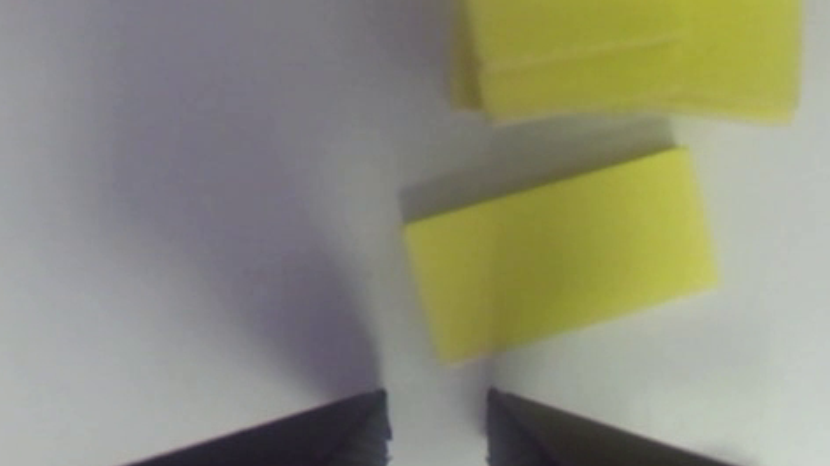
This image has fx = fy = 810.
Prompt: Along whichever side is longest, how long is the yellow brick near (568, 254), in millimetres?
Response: roughly 41 mm

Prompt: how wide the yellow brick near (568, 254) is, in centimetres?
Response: roughly 2 cm

